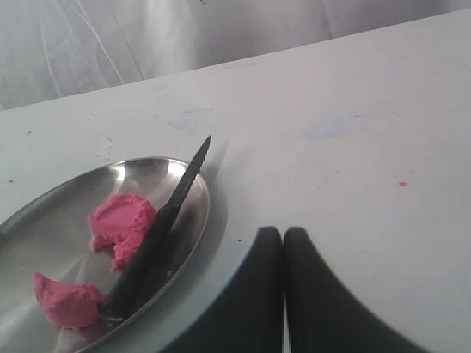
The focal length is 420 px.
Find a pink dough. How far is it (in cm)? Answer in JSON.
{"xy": [121, 222], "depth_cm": 40.8}
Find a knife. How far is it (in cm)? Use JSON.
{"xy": [115, 309], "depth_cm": 33.6}
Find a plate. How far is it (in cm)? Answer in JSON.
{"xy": [46, 237], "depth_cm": 45.5}
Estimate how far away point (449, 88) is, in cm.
52.9
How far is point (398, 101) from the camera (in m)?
0.530
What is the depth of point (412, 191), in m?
0.392
